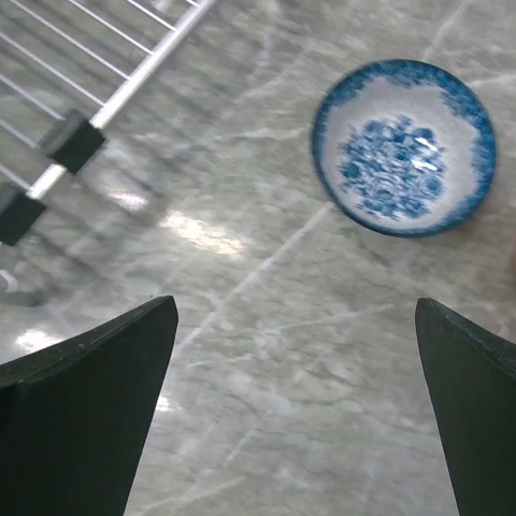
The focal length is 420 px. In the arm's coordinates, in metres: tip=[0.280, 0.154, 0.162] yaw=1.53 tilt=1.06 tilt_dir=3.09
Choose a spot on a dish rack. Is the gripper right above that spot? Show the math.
Dish rack: at (18, 45)
Going straight down, the gripper lands at: (298, 321)
Gap right in the image ≈ -0.218 m
Gap up in the image ≈ 0.210 m
Image right, in the arm's axes = (cos(yaw), sin(yaw)) = (cos(1.53), sin(1.53)) = (0.041, 0.999)
Image up, in the arm's axes = (-sin(yaw), cos(yaw)) = (-0.999, 0.041)
Move = gap right · image right + gap up · image up = -0.218 · (0.041, 0.999) + 0.210 · (-0.999, 0.041) = (-0.219, -0.209) m
Target = tip + move = (0.280, 0.154) + (-0.219, -0.209) = (0.061, -0.055) m
Length of the move = √((-0.219)² + (-0.209)²) = 0.303 m
Lined up (within 0.02 m)? 0.303 ≥ 0.02, so no
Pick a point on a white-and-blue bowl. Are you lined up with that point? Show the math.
White-and-blue bowl: at (403, 142)
Going straight down, the gripper lands at: (298, 321)
Gap right in the image ≈ 0.077 m
Gap up in the image ≈ 0.130 m
Image right, in the arm's axes = (cos(yaw), sin(yaw)) = (cos(1.53), sin(1.53)) = (0.041, 0.999)
Image up, in the arm's axes = (-sin(yaw), cos(yaw)) = (-0.999, 0.041)
Move = gap right · image right + gap up · image up = 0.077 · (0.041, 0.999) + 0.130 · (-0.999, 0.041) = (-0.127, 0.082) m
Target = tip + move = (0.280, 0.154) + (-0.127, 0.082) = (0.153, 0.236) m
Length of the move = √((-0.127)² + 0.082²) = 0.151 m
Lined up (within 0.02 m)? 0.151 ≥ 0.02, so no
